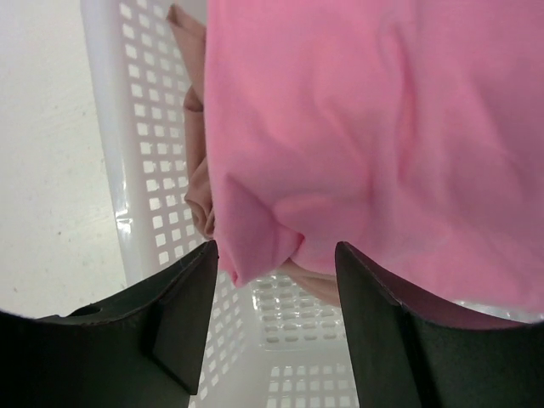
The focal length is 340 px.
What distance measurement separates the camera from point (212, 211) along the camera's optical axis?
201 mm

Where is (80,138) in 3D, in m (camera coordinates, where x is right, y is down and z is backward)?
(-0.168, -0.060, -0.281)

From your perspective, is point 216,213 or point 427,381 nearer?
point 427,381

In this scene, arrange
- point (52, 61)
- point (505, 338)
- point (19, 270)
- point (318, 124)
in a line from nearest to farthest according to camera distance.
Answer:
point (505, 338)
point (318, 124)
point (52, 61)
point (19, 270)

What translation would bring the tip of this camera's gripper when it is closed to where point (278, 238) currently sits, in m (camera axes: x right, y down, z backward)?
(0.001, 0.000, -0.052)

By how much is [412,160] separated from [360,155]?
27mm

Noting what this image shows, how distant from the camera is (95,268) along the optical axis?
0.963 ft

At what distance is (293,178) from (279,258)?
54mm

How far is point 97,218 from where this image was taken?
0.29m

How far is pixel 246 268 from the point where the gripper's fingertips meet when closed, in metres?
0.05

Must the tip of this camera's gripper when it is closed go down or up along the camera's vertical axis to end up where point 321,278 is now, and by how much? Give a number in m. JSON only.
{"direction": "down", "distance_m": 0.030}

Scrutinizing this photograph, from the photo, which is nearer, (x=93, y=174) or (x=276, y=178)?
(x=276, y=178)

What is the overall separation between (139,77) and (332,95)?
0.10m

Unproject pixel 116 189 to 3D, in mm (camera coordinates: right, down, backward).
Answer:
(-80, -10, -165)

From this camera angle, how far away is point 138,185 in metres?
0.17

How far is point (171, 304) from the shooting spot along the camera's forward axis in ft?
0.28

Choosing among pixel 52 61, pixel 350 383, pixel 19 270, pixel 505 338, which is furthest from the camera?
pixel 19 270

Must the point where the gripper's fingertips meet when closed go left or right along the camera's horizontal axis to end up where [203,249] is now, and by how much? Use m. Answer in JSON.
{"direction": "left", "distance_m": 0.028}

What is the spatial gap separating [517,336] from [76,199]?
322 millimetres

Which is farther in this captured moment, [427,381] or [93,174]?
[93,174]

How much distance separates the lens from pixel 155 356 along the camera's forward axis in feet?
0.25

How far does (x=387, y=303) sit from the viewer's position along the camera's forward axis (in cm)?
8.0

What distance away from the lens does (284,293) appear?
27.7 cm

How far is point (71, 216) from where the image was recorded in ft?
0.95

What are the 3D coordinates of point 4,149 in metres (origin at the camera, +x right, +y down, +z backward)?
(-0.241, -0.053, -0.290)

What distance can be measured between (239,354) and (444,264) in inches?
6.80

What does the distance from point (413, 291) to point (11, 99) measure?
1.146ft
